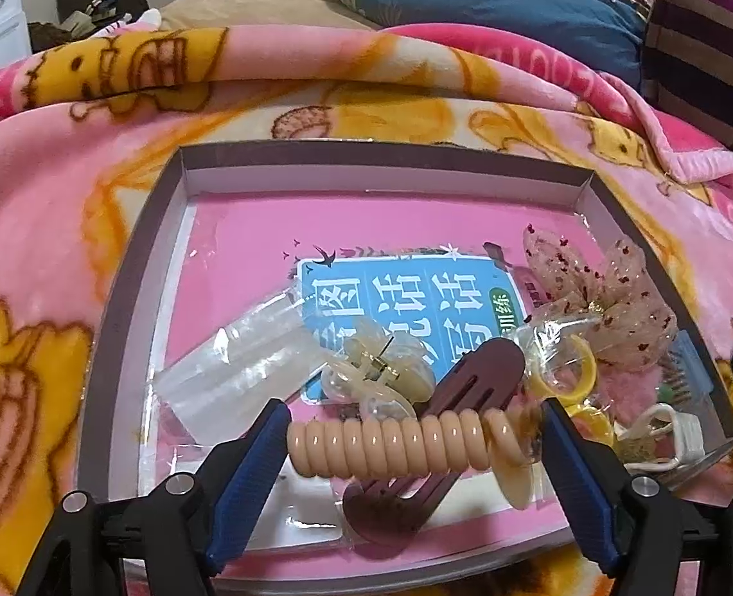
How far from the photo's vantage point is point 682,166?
35.4cm

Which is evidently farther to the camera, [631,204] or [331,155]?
[631,204]

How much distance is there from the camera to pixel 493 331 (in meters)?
0.198

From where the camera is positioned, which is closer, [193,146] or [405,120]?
[193,146]

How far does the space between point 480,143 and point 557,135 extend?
10.1 cm

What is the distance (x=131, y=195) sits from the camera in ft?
0.776

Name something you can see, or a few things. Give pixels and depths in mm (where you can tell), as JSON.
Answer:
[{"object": "clear plastic bag", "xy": [245, 361]}, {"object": "blue-labelled booklet", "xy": [405, 309], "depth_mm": 200}, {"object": "maroon hair clip", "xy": [457, 399], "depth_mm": 163}, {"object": "beige spiral hair coil", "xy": [399, 444], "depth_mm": 98}, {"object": "shallow grey-rimmed tray", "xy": [123, 309], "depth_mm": 155}]

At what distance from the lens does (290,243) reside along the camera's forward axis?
8.83 inches

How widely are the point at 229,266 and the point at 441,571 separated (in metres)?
0.179

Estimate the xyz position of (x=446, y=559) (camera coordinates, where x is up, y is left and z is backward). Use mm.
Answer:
(-103, -29, -129)

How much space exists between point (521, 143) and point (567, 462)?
33.2 cm

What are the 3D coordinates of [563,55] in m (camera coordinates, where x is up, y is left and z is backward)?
(0.296, -0.227, -0.368)

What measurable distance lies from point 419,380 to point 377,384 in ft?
0.059

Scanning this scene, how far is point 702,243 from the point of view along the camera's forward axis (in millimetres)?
279

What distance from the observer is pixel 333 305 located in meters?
0.199

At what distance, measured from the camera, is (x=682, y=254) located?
26.9 centimetres

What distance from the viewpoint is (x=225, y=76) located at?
30.3cm
